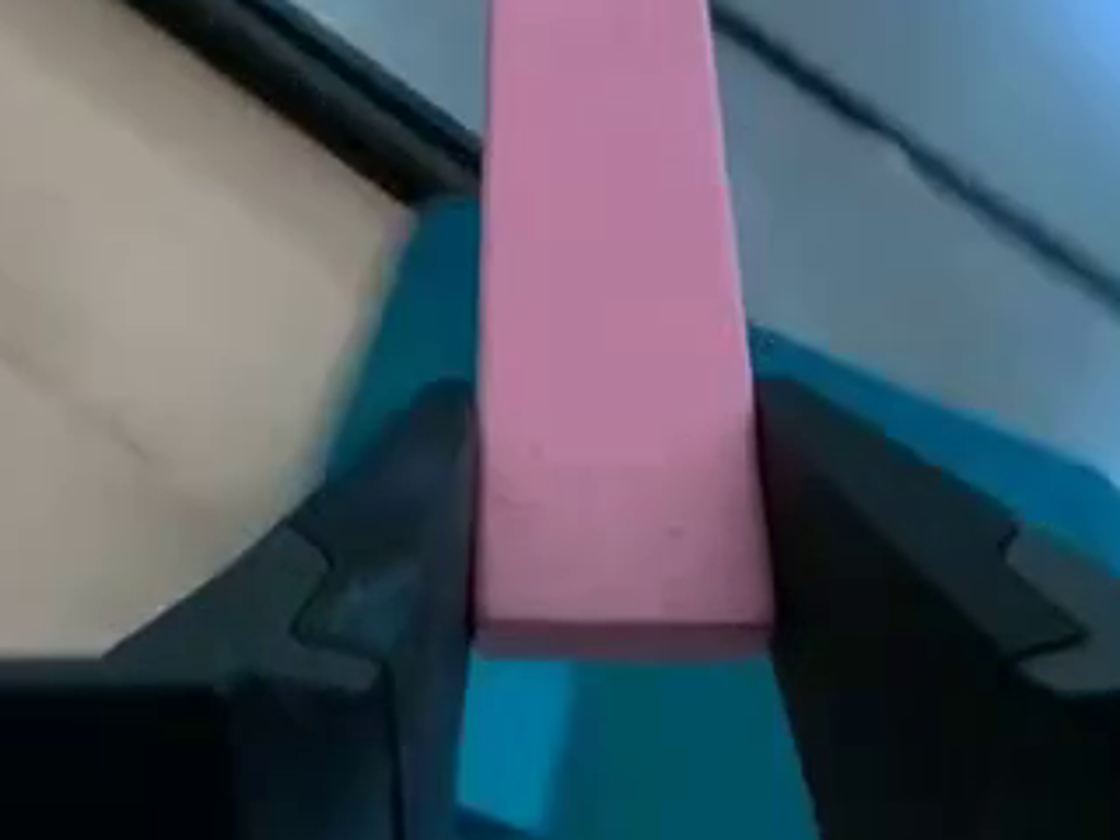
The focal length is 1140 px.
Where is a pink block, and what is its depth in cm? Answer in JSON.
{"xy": [621, 523], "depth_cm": 9.3}
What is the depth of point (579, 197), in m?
0.111
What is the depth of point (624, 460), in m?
0.096
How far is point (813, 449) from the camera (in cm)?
8.9
